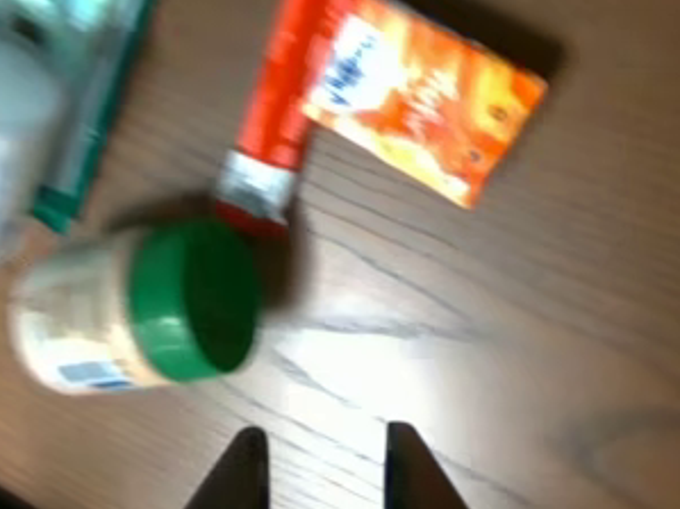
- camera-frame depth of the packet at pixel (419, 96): 25.9 centimetres.
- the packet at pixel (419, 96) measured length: 7.2 centimetres.
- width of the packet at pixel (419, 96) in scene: 5.0 centimetres.
